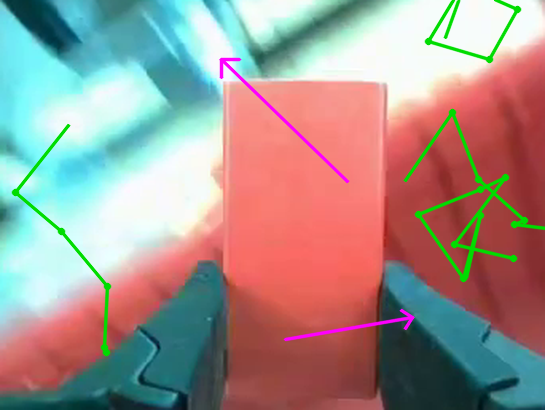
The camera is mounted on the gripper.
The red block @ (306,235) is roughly 2.9 cm across.
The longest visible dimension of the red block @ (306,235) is 6.0 cm.
